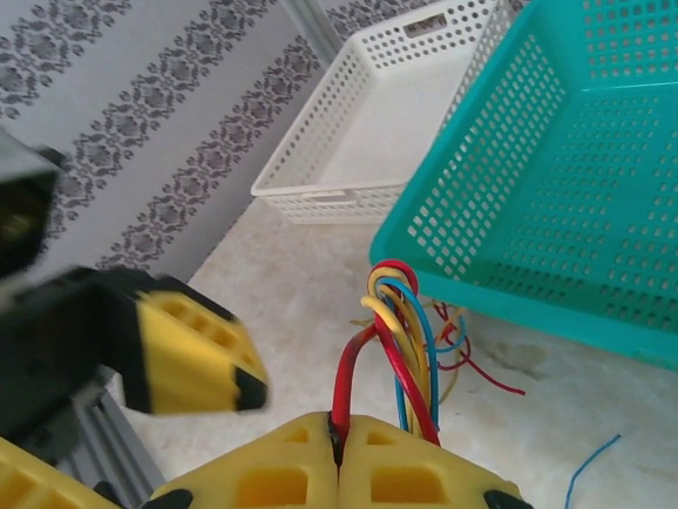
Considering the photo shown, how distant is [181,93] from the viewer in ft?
2.355

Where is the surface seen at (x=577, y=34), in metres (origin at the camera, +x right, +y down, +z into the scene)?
(0.235, -0.217, 0.456)

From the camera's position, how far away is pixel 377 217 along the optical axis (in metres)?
0.533

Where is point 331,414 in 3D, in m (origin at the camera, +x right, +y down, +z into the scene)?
(-0.001, 0.031, 0.087)

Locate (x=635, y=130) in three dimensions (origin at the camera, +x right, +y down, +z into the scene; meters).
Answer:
(0.273, -0.114, 0.424)

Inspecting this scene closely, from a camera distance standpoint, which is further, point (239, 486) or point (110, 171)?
point (110, 171)

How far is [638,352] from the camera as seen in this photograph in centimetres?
22.3

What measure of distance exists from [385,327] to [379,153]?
0.547 meters

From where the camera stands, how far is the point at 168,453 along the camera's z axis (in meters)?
0.510

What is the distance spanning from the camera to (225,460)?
72 millimetres

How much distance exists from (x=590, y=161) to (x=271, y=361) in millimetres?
380

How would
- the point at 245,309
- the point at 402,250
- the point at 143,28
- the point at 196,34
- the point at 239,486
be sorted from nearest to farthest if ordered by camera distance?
the point at 239,486
the point at 402,250
the point at 245,309
the point at 143,28
the point at 196,34

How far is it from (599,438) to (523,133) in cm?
28.5

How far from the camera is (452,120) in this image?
1.350 ft

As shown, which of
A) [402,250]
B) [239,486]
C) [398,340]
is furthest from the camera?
[402,250]

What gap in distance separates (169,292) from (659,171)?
0.400 meters

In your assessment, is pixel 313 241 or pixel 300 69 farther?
pixel 300 69

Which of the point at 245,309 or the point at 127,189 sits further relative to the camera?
the point at 127,189

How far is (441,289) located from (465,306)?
2.3 centimetres

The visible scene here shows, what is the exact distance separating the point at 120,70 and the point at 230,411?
63.0 centimetres

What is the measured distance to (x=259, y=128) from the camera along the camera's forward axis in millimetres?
818

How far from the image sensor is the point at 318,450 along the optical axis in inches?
2.92

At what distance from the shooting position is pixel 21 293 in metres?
0.175
